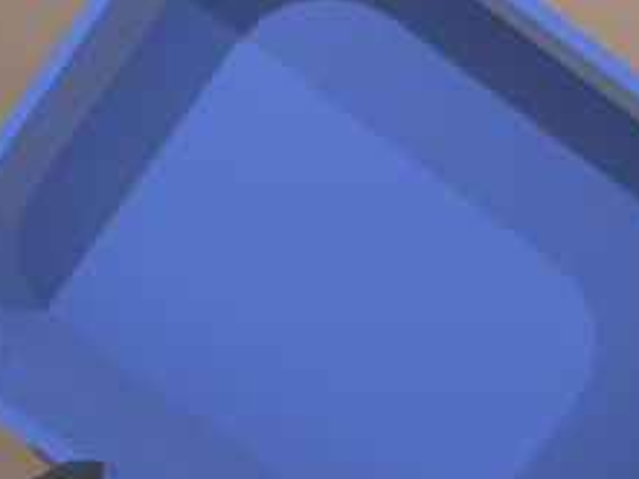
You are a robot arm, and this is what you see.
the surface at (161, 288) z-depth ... 35 cm
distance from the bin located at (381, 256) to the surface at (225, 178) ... 6 cm
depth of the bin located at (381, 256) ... 34 cm
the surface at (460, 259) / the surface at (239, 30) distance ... 11 cm
